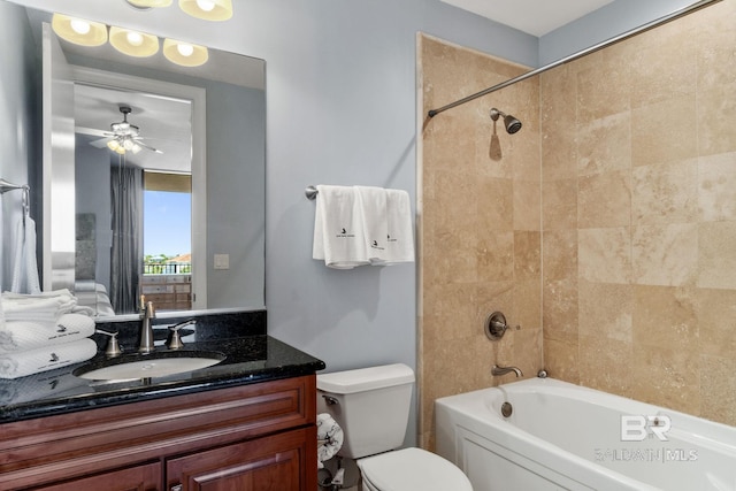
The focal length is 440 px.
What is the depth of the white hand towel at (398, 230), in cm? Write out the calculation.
Edges: (398, 189), (401, 263)
Physical size ≈ 34.6 cm
Apparent size = sqrt((401 - 398)^2 + (263 - 189)^2) = 74 px
Depth = focal length * physical size / apparent size = 440 * 34.6 / 74 = 205.7 cm
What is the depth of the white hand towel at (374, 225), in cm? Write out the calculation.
Edges: (370, 186), (381, 264)
Physical size ≈ 35.8 cm
Apparent size = sqrt((381 - 370)^2 + (264 - 186)^2) = 79 px
Depth = focal length * physical size / apparent size = 440 * 35.8 / 79 = 199.4 cm
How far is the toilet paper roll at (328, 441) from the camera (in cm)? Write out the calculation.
Edges: (322, 413), (323, 467)
Physical size ≈ 21.5 cm
Apparent size = sqrt((323 - 322)^2 + (467 - 413)^2) = 54 px
Depth = focal length * physical size / apparent size = 440 * 21.5 / 54 = 175.2 cm
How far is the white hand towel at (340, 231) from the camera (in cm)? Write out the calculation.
Edges: (340, 186), (340, 268)
Physical size ≈ 36.3 cm
Apparent size = 268 - 186 = 82 px
Depth = focal length * physical size / apparent size = 440 * 36.3 / 82 = 194.8 cm
